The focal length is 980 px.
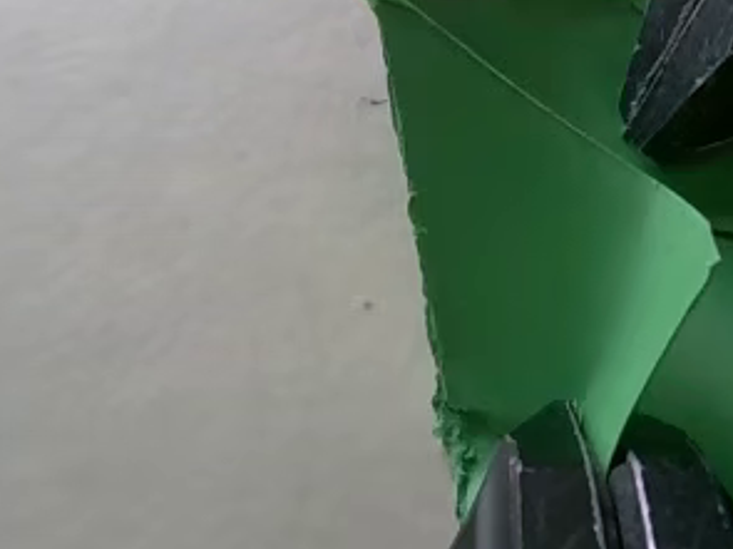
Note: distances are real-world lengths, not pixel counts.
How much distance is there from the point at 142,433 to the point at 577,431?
0.057 metres

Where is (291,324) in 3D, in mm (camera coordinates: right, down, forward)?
(-9, 6, 124)

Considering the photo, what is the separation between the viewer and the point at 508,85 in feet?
0.399

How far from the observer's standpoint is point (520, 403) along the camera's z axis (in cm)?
10.0

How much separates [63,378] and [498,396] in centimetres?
5.8

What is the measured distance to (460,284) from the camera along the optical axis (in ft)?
0.356

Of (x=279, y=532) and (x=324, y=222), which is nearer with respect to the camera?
(x=279, y=532)

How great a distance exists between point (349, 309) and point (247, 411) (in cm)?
1.8

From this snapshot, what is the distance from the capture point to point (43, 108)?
0.159 m

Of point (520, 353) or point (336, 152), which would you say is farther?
point (336, 152)

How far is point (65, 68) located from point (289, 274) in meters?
0.059

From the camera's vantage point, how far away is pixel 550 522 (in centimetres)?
6.8

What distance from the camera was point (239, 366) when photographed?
0.401ft

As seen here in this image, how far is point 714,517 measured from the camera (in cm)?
6.7

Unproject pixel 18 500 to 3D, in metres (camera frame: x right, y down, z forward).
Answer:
(-0.040, 0.027, 0.118)

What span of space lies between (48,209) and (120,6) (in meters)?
0.042

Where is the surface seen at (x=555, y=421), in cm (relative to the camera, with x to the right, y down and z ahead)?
(1.7, 1.4, 8.9)

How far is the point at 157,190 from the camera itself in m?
0.144

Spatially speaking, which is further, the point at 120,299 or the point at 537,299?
the point at 120,299

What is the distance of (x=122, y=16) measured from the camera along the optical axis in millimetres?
168

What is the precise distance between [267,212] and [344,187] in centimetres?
1.1
